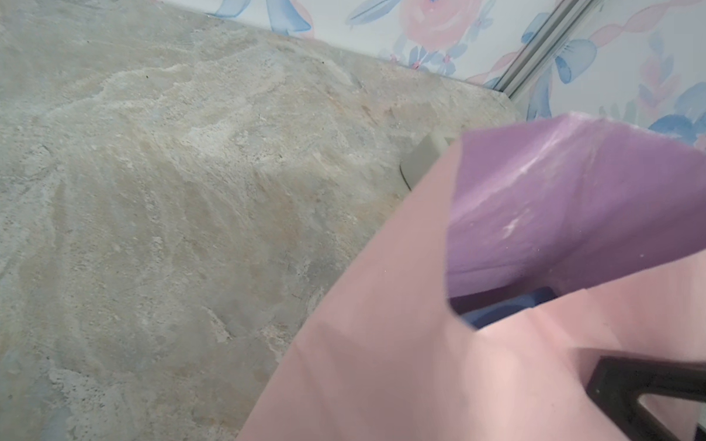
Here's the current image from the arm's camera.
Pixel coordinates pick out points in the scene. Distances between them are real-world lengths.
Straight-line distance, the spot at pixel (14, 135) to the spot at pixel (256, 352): 197 mm.
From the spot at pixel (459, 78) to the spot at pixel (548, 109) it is 167 mm.
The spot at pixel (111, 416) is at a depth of 176 mm.
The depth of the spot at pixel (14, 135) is 239 mm.
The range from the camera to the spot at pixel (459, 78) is 732 mm.
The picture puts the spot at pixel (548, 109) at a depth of 743 mm.
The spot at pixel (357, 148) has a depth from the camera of 416 mm.
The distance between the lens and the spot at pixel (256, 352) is 231 mm.
